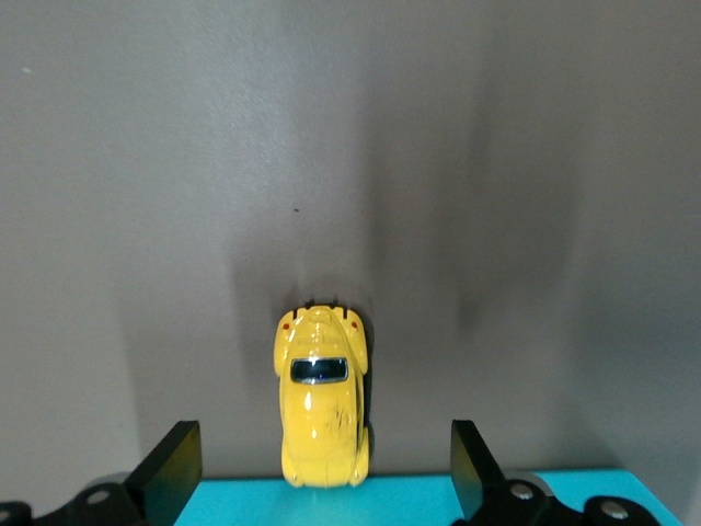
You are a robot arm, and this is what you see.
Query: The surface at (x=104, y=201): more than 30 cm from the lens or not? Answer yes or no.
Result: No
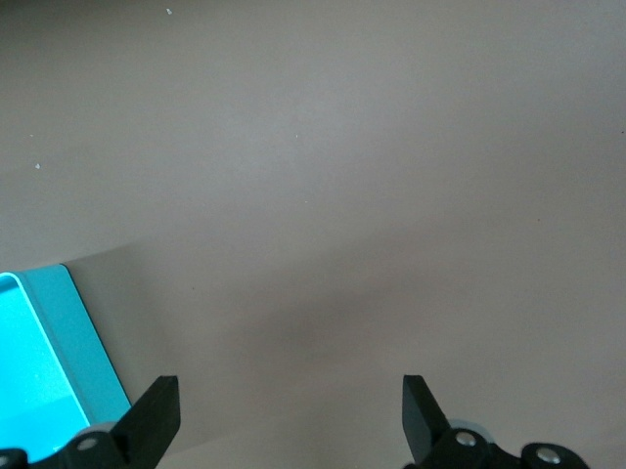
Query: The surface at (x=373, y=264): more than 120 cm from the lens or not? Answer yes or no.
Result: No
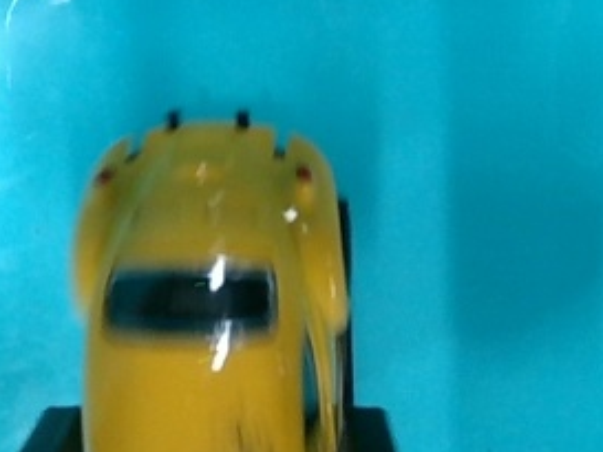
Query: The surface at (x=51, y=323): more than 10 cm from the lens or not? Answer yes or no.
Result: Yes
